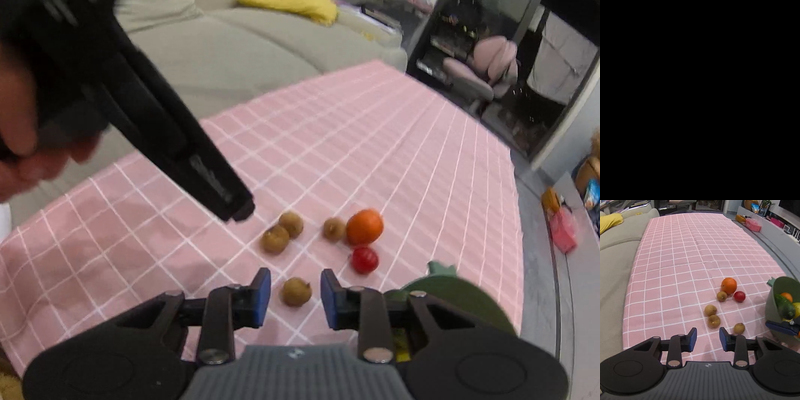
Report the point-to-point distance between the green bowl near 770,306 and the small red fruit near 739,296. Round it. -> approx. 9 cm
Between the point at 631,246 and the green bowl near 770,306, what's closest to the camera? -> the green bowl near 770,306
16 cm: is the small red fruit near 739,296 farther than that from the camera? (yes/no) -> yes
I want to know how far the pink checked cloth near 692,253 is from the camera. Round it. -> approx. 41 cm
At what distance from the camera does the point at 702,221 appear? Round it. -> approx. 63 cm
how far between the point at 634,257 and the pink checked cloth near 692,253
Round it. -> approx. 25 cm
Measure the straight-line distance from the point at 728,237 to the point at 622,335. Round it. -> approx. 59 cm
